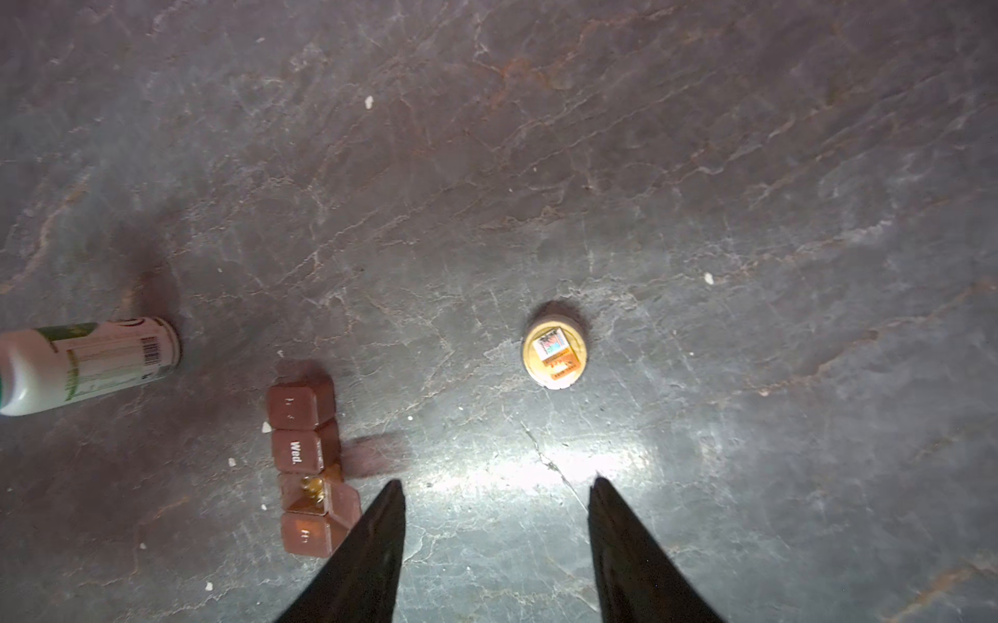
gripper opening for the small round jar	3.7 cm
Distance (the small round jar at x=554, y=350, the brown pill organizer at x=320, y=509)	19.6 cm
